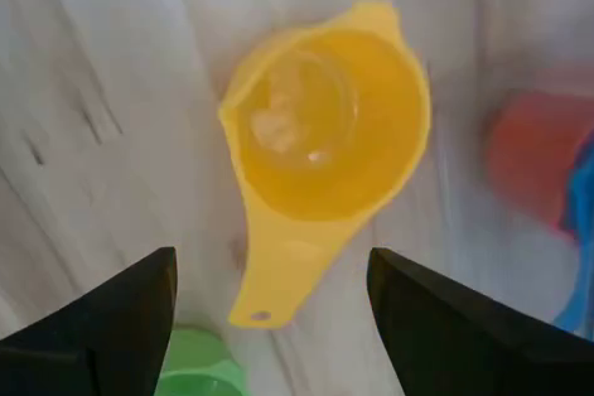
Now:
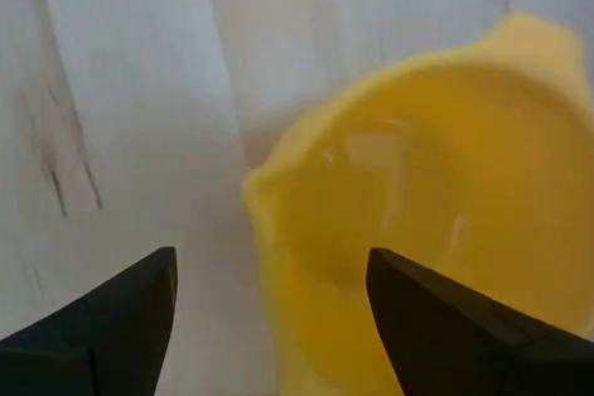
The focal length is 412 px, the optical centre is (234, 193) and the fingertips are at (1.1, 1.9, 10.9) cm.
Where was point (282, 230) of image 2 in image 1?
[243, 142]
